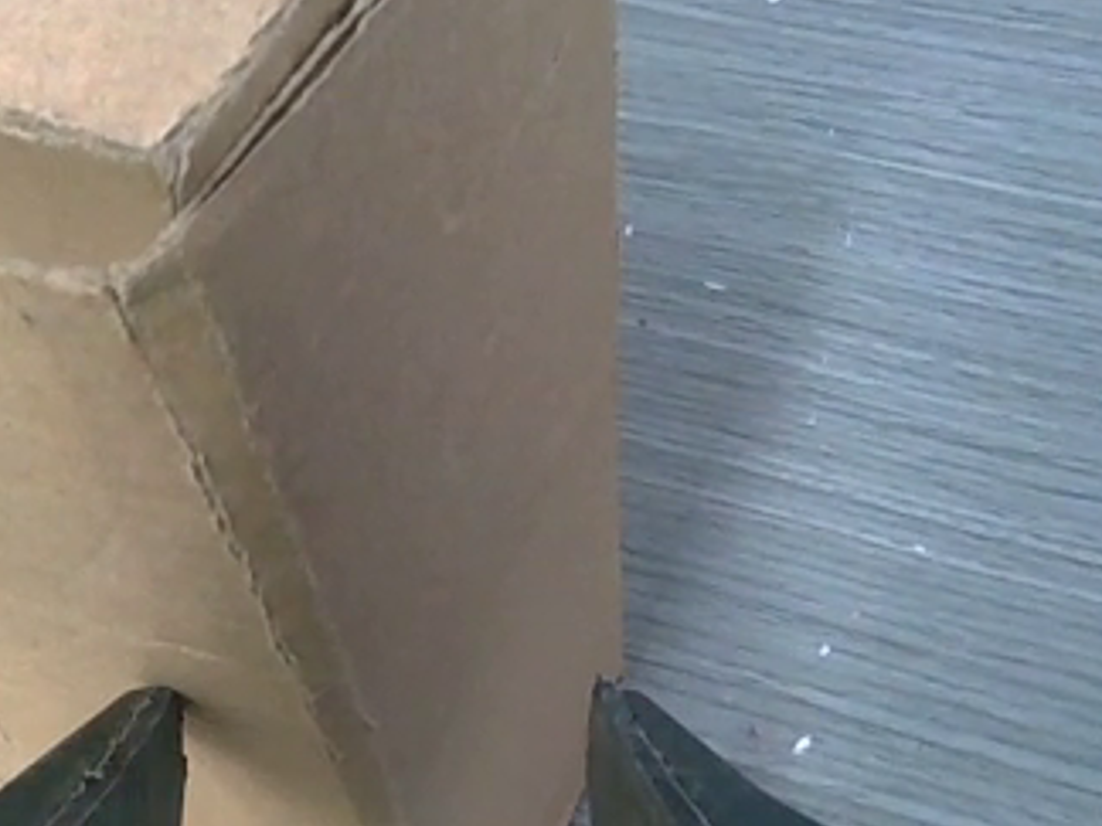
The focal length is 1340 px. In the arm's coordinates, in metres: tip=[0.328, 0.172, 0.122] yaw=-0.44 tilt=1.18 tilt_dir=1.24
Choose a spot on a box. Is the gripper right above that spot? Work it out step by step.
Box: pixel (66, 127)
Spot straight below the gripper: (373, 709)
Gap right in the image ≈ 0.007 m, after correcting for the viewing angle (in raw pixels, the point is left of the landing spot)
Gap up in the image ≈ 0.016 m
Image right, in the arm's axes = (cos(yaw), sin(yaw)) = (cos(-0.44), sin(-0.44)) = (0.905, -0.426)
Image up, in the arm's axes = (-sin(yaw), cos(yaw)) = (0.426, 0.905)
Move = gap right * image right + gap up * image up = 0.007 * (0.905, -0.426) + 0.016 * (0.426, 0.905) = (0.013, 0.011) m
Goal = tip + move = (0.328, 0.172) + (0.013, 0.011) = (0.341, 0.183) m
Distance to move = sqrt(0.013^2 + 0.011^2) = 0.017 m
Lined up (within 0.02 m)? 0.017 < 0.02, so yes
